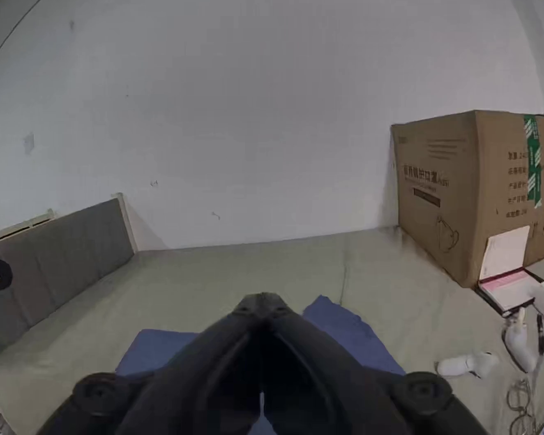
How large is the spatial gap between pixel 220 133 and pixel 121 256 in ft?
2.91

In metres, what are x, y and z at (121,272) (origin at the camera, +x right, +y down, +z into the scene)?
(-0.758, 0.296, 1.006)

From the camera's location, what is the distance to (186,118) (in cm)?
105.7

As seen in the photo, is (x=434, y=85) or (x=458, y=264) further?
(x=434, y=85)

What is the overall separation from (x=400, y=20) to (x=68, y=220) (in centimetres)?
189.6

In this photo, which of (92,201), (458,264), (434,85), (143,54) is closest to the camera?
(458,264)

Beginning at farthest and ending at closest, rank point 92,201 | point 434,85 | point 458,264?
point 92,201
point 434,85
point 458,264

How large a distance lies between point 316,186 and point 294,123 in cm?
31.4

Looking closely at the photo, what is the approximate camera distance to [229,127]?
3.455 ft

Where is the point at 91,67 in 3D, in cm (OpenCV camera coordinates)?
(-117.7, -96.1, 99.6)

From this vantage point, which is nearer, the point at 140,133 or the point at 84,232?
the point at 84,232

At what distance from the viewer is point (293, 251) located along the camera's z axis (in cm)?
101.8

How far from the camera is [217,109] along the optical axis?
1.03 metres

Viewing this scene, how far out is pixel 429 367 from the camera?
0.34 m

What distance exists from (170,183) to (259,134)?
542mm

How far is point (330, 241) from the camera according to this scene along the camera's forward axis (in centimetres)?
106.0

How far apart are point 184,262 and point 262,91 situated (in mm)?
898

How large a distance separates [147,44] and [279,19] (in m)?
0.75

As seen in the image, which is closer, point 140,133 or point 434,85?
point 434,85

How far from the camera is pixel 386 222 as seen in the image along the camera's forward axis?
3.626 feet

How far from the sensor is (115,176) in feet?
3.92

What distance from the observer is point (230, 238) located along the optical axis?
3.980 feet

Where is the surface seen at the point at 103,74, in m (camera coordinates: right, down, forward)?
(-1.048, -0.879, 1.008)
